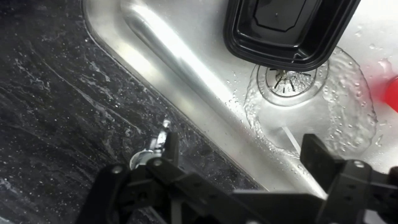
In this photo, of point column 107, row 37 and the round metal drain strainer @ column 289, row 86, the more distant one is the round metal drain strainer @ column 289, row 86.
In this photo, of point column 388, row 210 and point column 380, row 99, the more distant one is point column 380, row 99.
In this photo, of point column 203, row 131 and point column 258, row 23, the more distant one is point column 258, row 23.
